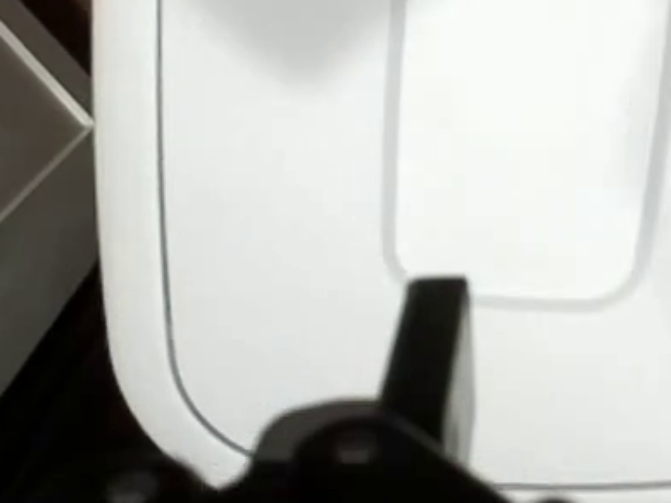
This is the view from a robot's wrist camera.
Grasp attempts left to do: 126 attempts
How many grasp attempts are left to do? There are 126 grasp attempts left to do.
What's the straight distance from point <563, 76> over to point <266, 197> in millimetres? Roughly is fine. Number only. 119
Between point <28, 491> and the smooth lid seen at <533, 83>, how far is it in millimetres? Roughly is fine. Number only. 261
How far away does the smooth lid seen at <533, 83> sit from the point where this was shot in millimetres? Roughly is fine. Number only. 455
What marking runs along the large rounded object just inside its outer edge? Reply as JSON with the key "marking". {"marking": "thin dark line"}
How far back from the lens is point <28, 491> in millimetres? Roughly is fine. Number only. 541
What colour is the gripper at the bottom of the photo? The gripper is black.
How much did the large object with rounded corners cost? The photo doesn't show what the large object with rounded corners cost, so I can't tell.
